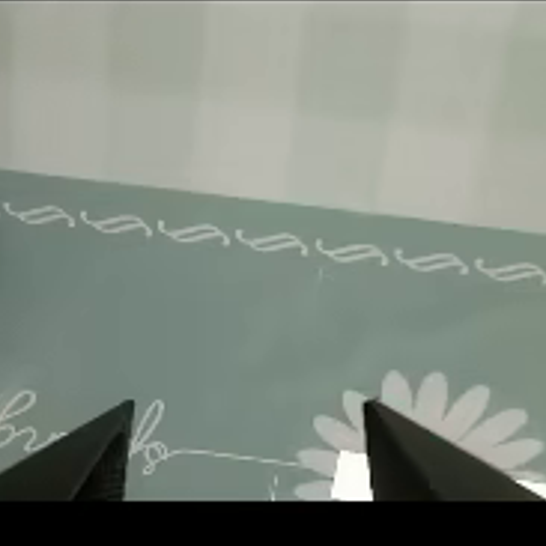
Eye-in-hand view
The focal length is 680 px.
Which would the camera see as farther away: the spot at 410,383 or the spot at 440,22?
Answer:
the spot at 410,383
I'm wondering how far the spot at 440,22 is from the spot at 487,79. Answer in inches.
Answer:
1.2 in
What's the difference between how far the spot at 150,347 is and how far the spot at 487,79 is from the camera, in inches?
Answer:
1.8 in
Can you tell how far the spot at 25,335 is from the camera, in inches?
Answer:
12.8 in
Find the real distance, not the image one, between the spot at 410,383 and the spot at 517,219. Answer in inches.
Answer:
3.4 in
